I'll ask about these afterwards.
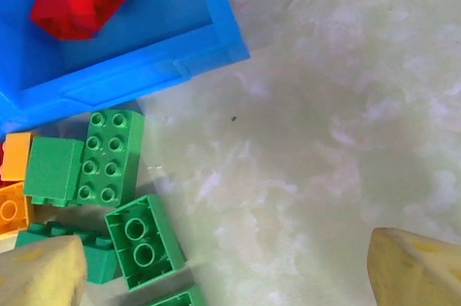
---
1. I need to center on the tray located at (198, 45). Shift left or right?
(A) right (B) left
B
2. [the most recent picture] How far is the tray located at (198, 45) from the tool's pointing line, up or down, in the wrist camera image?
up: 0.013 m
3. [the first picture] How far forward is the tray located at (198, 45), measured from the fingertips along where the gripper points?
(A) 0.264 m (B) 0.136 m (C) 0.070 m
B
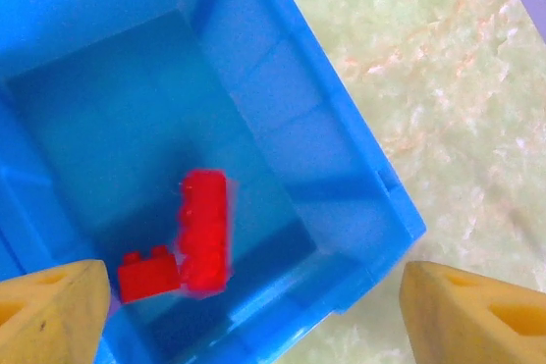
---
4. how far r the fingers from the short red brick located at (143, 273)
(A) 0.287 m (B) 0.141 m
B
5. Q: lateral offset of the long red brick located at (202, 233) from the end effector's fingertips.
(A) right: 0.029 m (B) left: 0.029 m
B
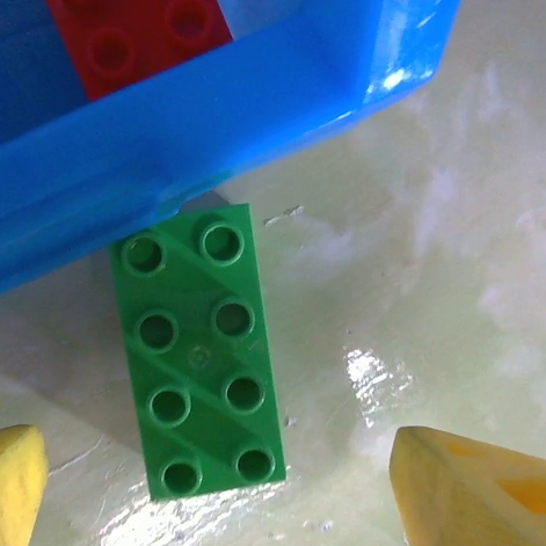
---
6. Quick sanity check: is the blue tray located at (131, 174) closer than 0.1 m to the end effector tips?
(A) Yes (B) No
A
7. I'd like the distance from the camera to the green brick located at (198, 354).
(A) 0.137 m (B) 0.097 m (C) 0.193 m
B
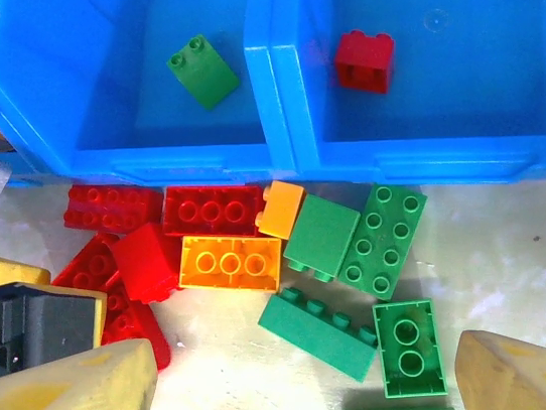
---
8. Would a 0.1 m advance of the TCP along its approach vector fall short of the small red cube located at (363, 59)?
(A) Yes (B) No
A
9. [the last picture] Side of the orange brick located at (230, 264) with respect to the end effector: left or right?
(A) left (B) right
A
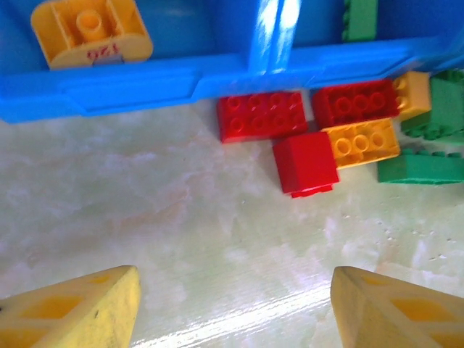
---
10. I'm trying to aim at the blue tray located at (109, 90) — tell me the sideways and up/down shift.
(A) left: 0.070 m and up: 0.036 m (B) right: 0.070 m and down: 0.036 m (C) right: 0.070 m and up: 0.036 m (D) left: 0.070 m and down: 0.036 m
A
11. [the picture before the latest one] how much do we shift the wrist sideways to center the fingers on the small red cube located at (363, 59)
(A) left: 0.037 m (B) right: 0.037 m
B
